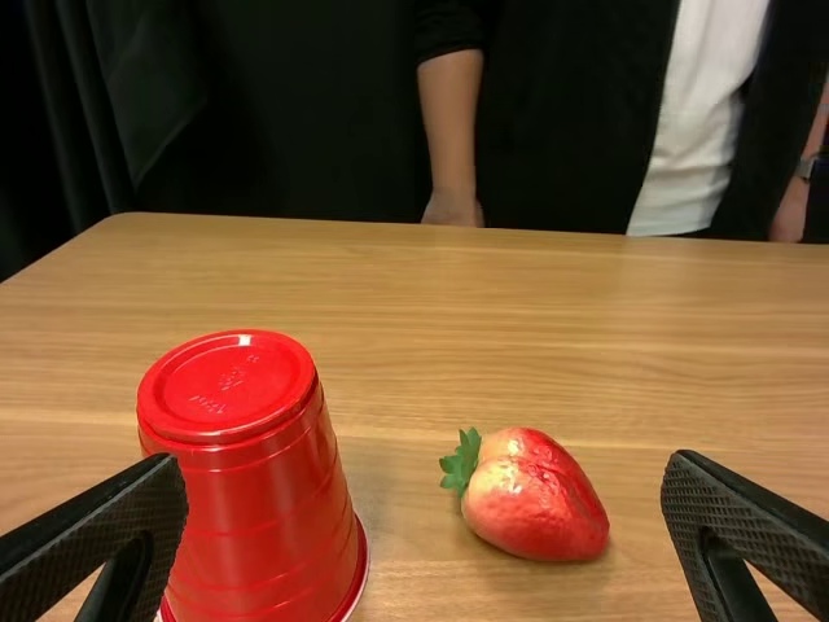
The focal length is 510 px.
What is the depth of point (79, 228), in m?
0.75
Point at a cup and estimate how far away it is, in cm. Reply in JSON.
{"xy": [275, 547], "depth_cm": 18.1}
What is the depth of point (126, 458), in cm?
29.0
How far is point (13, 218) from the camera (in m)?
0.71
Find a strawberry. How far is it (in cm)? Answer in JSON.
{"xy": [531, 502], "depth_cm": 22.3}
